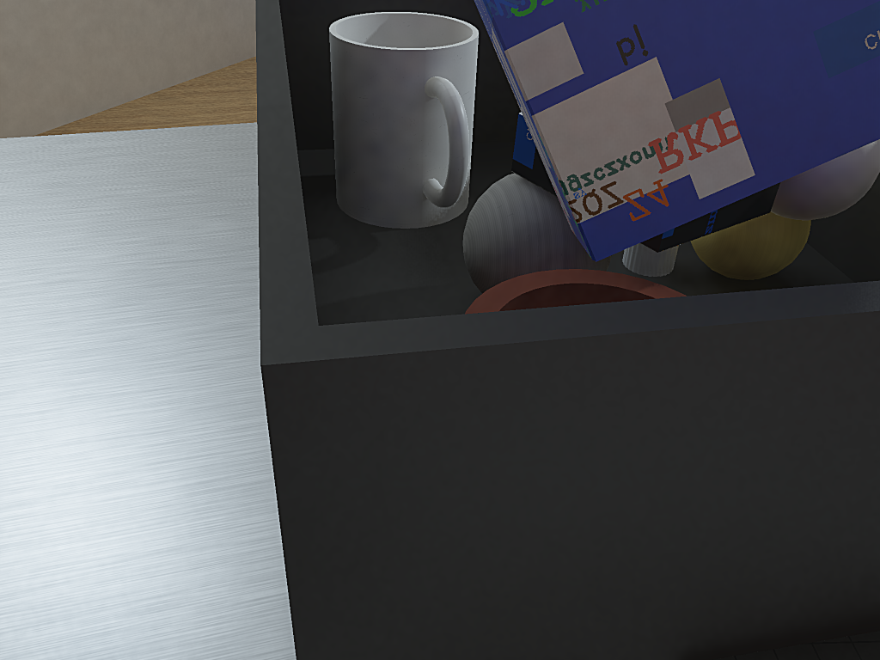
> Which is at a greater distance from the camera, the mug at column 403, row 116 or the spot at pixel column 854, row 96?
mug at column 403, row 116
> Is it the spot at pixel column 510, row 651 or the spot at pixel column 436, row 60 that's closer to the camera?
spot at pixel column 510, row 651
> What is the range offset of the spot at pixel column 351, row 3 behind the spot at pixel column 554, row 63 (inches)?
10.7
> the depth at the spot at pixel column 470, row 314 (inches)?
5.9
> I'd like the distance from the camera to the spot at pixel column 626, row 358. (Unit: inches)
5.9
